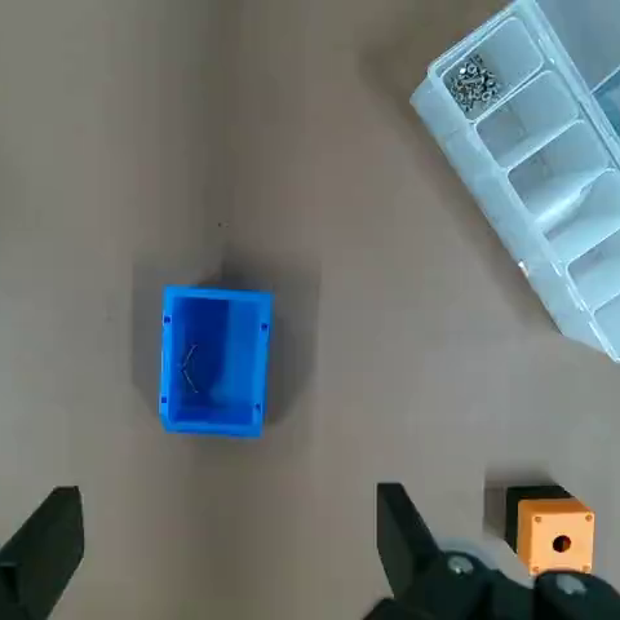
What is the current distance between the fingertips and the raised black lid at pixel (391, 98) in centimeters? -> The camera can't see the raised black lid from here.
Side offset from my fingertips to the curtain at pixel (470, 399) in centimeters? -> I can't spot any curtain.
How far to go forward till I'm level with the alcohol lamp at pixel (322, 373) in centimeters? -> The camera can't see the alcohol lamp from here.
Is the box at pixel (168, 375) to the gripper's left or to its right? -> left
